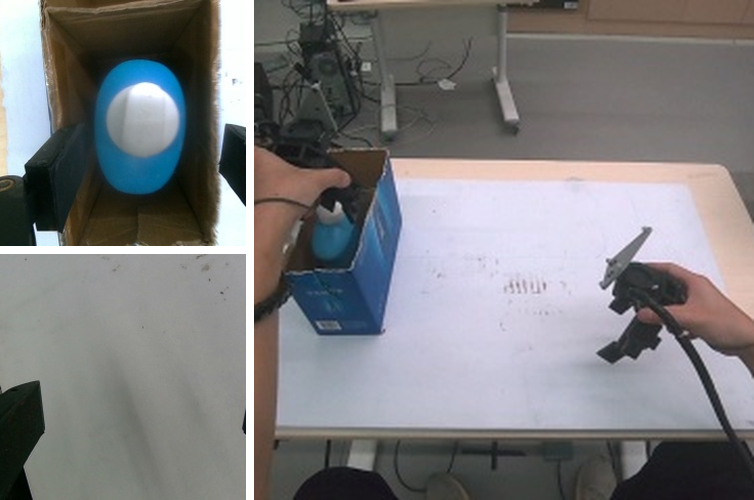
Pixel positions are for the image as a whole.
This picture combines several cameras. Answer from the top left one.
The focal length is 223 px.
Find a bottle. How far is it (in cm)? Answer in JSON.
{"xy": [139, 128], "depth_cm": 9.9}
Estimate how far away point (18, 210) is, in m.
0.06
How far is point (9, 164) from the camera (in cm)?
31.8
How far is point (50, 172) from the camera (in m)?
0.07
